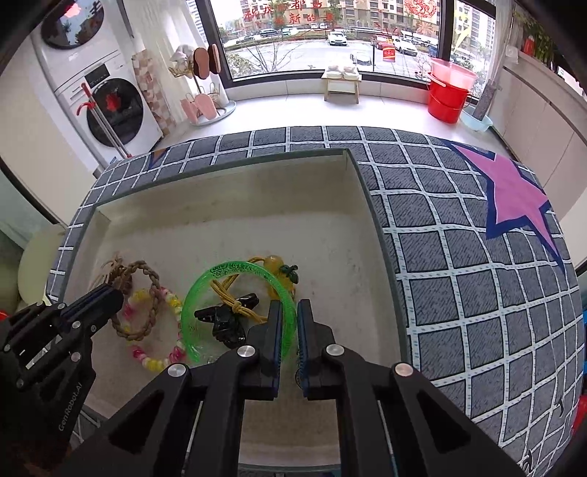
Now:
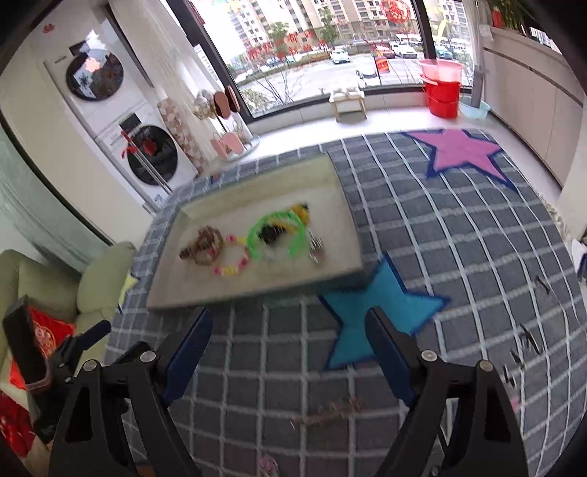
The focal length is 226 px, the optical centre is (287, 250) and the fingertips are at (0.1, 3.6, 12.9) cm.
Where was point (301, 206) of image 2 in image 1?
[284, 267]
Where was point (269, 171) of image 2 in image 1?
[235, 165]
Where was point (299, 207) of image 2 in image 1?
[280, 269]
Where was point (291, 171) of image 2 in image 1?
[277, 172]
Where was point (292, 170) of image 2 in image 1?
[279, 171]
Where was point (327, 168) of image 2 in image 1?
[344, 178]
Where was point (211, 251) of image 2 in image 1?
[126, 310]
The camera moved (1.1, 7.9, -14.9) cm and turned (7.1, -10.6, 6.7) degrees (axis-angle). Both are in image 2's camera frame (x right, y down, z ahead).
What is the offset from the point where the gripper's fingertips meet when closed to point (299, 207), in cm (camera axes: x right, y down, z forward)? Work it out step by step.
In image 1: (280, 269)
Lens distortion: small
Without the rotation = (280, 269) rotated by (-7.1, 10.6, -6.7) degrees = (326, 296)
Shift in y = 296 − 207 = 89 px
Pixels from centre = 296 − 250 = 46 px
Depth = (focal length × move down − pixels from centre × move ahead) ÷ shift = (226 × 7.9 − 46 × (-14.9)) ÷ 89 = (1785.4 − (-685.4)) ÷ 89 = 2470.8 ÷ 89 = 27.8 cm
Right of the camera = (x − centre x) × depth ÷ focal length = (299 − 287) × 27.8 ÷ 226 = 1.5 cm
Down from the camera = (y − centre y) × depth ÷ focal length = (207 − 250) × 27.8 ÷ 226 = -5.3 cm
From the fingertips = (right, down, depth) − fingertips = (1.5, -5.3, 27.8) − (0.1, 3.6, 12.9) = (1.4, -8.9, 14.9) cm
Would the fingertips close on that exact spot? no
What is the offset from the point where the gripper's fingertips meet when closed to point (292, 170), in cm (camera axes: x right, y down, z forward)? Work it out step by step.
In image 1: (279, 171)
Lens distortion: too large to triangulate
Depth ≈ 33.2 cm
Right of the camera ≈ 0.8 cm
Down from the camera ≈ -12.3 cm
From the fingertips = (right, down, depth) − fingertips = (0.8, -12.3, 33.2) − (0.1, 3.6, 12.9) = (0.7, -15.9, 20.3) cm
Would the fingertips close on that exact spot? no
